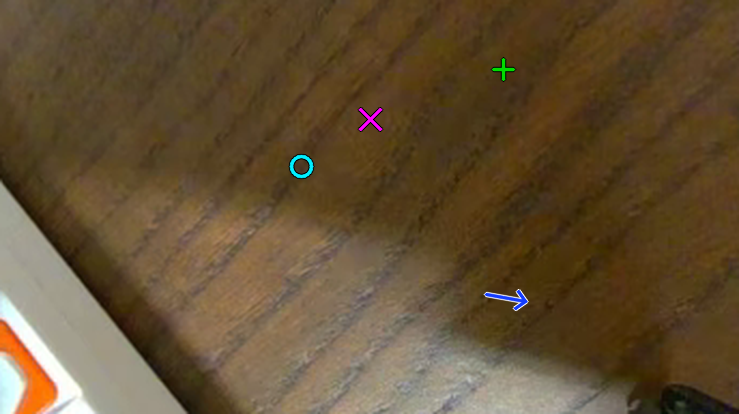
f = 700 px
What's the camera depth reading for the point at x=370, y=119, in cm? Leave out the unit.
10.0
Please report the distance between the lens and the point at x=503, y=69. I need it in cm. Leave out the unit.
9.6
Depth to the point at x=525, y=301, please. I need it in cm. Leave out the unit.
10.2
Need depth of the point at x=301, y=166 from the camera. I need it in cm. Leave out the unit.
10.3
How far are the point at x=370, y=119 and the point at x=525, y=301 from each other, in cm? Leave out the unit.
3.4
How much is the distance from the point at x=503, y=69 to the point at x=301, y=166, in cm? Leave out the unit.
3.1
